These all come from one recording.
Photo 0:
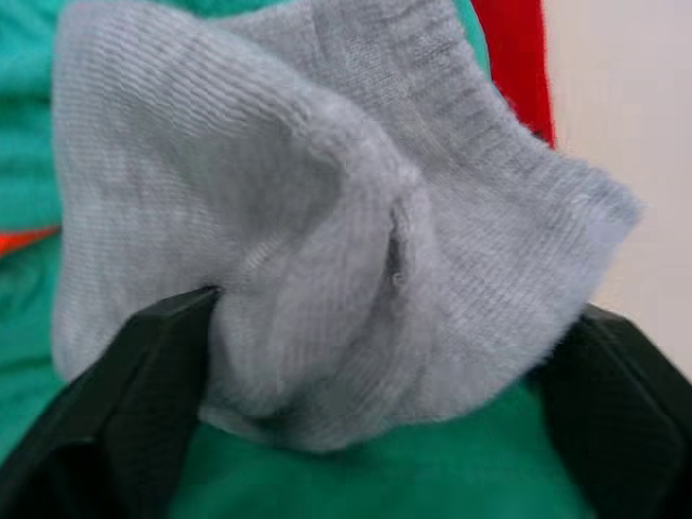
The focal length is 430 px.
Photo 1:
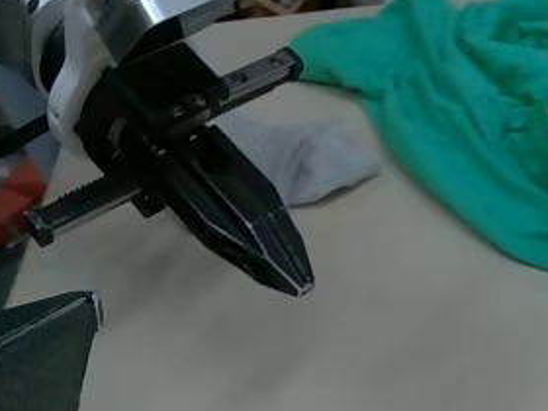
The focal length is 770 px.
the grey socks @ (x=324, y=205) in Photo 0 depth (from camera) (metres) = 0.066
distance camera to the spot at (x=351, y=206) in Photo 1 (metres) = 0.429
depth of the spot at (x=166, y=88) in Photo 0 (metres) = 0.072
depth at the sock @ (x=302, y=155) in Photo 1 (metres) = 0.448
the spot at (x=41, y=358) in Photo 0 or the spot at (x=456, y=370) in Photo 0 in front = spot at (x=456, y=370) in Photo 0
